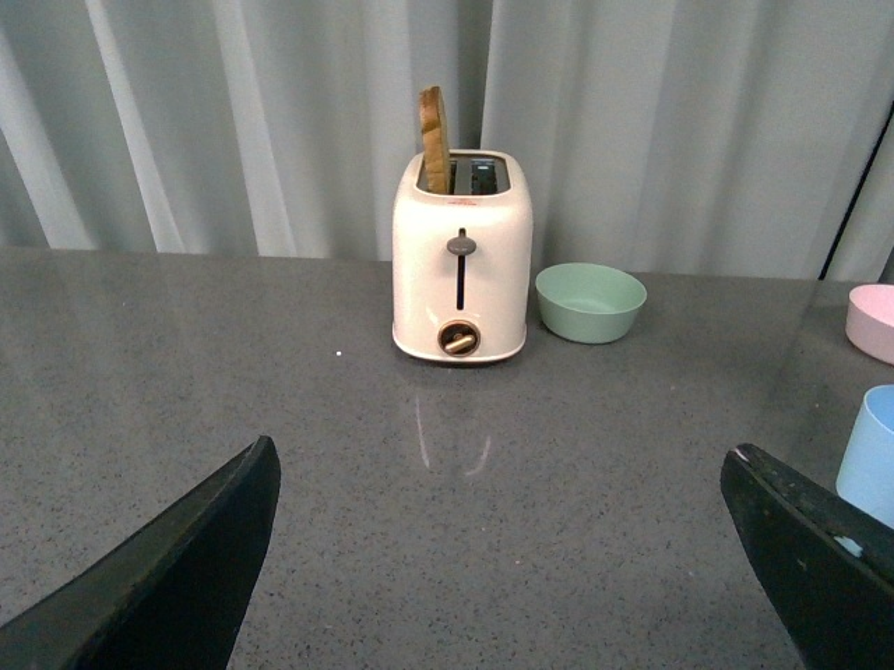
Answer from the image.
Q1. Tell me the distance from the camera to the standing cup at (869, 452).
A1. 37.8 cm.

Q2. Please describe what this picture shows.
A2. The picture shows a cream-coloured toaster with a slice of bread protruding from its top, standing on a dark grey speckled surface near a green bowl, with pink and blue containers at the right edge and two dark gripper fingers in the foreground.

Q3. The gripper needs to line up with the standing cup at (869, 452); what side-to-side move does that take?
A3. Should be 28.1 cm to the right.

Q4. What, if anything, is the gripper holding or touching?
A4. Nothing.

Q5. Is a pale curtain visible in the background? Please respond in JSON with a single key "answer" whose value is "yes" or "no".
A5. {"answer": "yes"}

